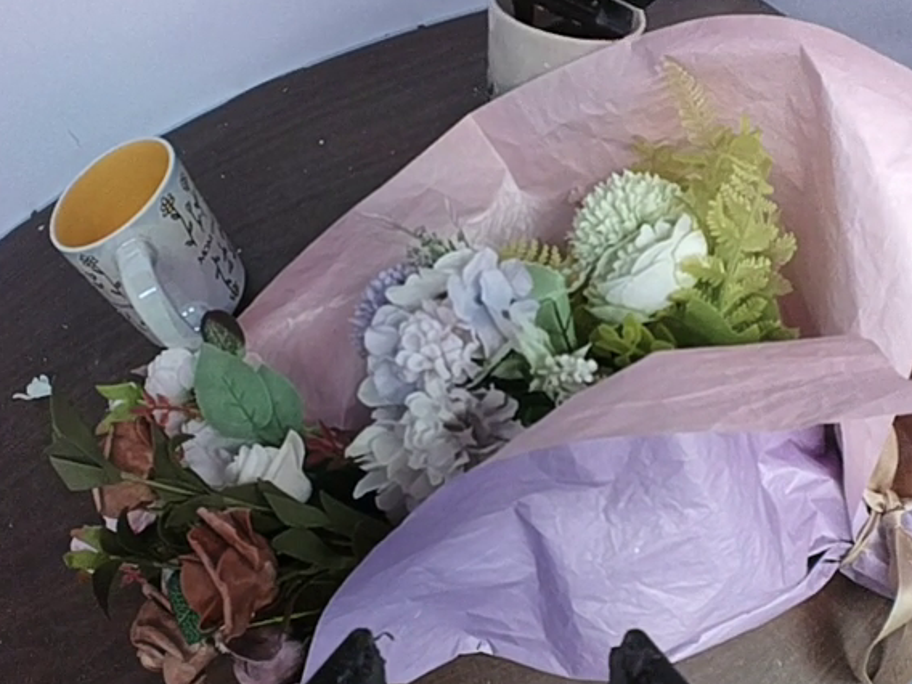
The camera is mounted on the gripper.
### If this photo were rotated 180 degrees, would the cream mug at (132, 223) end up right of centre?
yes

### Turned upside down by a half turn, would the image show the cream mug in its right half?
yes

